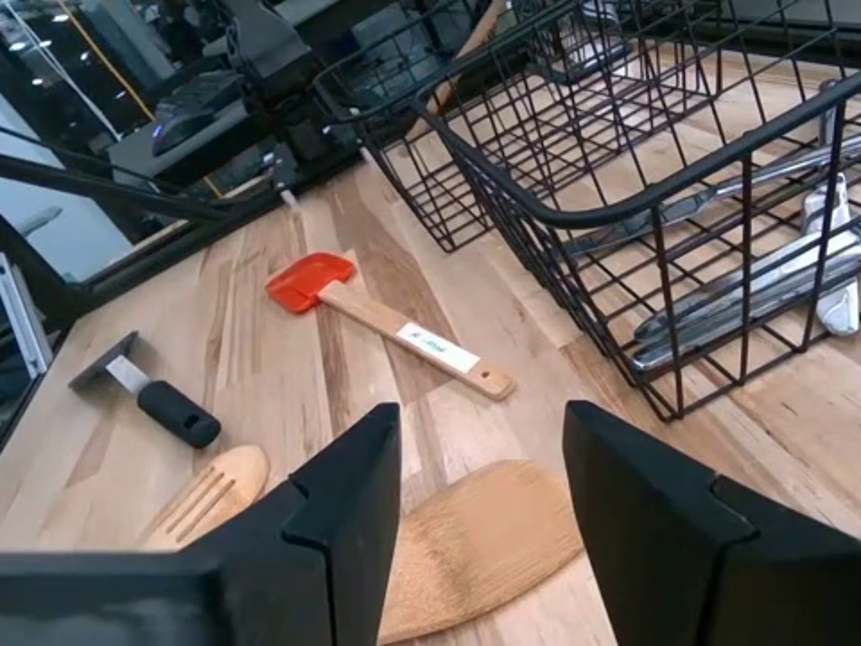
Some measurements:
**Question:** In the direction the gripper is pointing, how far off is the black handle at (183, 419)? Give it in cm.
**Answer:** 25 cm.

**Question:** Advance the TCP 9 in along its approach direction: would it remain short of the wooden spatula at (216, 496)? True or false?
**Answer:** False.

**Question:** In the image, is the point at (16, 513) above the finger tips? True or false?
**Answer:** False.

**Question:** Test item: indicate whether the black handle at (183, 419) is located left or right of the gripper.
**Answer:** Left.

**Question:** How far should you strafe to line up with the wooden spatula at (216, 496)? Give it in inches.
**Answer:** Left: 5 in.

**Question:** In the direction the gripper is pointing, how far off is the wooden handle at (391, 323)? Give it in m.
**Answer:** 0.27 m.

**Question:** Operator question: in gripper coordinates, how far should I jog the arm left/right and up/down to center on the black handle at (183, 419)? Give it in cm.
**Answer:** Left: 18 cm / down: 14 cm.

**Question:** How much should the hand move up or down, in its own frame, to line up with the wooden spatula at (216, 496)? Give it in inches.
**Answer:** Down: 6 in.

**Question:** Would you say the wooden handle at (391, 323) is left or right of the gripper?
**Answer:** Left.

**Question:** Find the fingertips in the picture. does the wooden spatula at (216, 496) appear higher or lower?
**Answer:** Lower.

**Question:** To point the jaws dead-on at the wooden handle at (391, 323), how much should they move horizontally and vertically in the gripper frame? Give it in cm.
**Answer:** Left: 4 cm / down: 8 cm.

